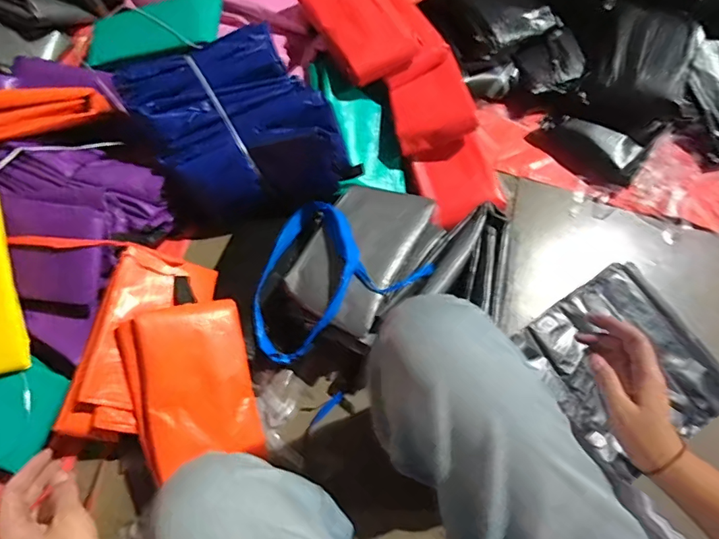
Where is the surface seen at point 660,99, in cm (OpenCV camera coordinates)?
(65.7, -37.3, 102.5)

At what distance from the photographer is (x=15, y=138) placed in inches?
35.02

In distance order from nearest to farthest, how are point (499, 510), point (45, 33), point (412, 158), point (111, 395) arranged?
point (499, 510) → point (111, 395) → point (412, 158) → point (45, 33)

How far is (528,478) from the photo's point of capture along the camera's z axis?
0.438 meters

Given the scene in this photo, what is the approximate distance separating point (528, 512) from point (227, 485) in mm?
275

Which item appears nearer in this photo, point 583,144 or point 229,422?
point 229,422

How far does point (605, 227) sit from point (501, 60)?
18.63 inches

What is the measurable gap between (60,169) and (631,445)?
3.247ft

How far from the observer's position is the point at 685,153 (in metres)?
1.087

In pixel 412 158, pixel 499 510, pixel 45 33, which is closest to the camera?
pixel 499 510

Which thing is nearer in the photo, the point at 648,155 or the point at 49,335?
the point at 49,335

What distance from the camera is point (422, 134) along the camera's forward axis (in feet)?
3.352

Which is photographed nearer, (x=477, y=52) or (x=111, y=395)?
(x=111, y=395)

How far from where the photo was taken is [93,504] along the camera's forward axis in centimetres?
78.7

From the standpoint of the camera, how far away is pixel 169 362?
0.764 metres

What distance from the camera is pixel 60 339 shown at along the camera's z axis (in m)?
0.800

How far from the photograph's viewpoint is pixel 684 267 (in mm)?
1033

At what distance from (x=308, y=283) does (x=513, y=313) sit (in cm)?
43.1

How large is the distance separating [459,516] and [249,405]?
1.490ft

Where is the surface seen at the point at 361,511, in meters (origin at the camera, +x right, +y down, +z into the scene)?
(0.003, 0.414, 0.811)

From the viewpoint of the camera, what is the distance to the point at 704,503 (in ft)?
1.333

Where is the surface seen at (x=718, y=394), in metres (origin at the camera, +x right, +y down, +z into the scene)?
(0.690, 0.240, 0.910)

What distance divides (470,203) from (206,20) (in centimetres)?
72.8
